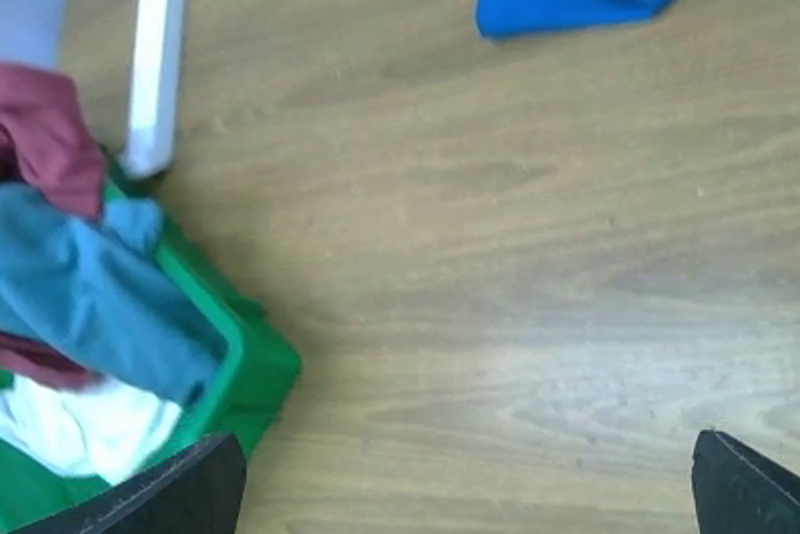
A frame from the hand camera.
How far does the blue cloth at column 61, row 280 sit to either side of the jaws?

That's 0.264 metres to the left.

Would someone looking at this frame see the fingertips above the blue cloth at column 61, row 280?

No.

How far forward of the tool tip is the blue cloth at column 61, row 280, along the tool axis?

About 0.269 metres along the axis.

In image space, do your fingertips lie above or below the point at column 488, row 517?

The fingertips appear above the point at column 488, row 517 in the photo.

